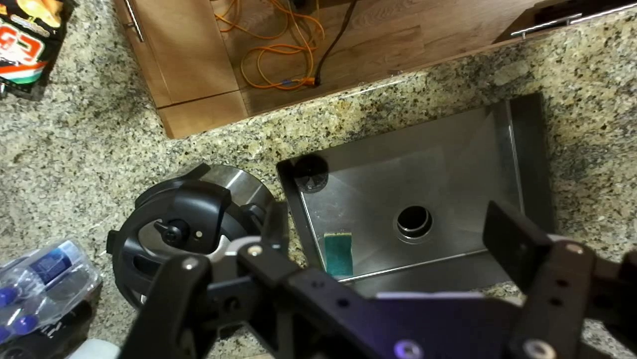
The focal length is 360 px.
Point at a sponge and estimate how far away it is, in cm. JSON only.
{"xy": [339, 254], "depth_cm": 93.6}
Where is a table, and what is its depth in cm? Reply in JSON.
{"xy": [74, 164], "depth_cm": 74.8}
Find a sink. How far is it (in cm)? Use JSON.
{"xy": [448, 169], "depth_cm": 85.9}
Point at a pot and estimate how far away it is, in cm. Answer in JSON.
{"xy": [191, 219], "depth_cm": 49.5}
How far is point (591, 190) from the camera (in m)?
0.712
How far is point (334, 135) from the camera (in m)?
0.688
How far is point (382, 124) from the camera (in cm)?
67.5
